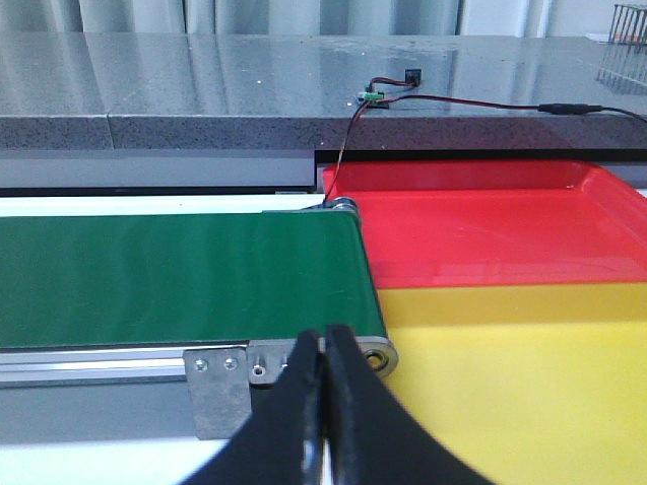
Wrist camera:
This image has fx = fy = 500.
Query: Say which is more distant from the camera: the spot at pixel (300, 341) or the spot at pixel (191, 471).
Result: The spot at pixel (191, 471).
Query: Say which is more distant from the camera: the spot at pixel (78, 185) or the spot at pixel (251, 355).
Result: The spot at pixel (78, 185).
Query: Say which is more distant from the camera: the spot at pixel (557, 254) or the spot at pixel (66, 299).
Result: The spot at pixel (557, 254).
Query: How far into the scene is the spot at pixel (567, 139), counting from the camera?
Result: That's 548 mm.
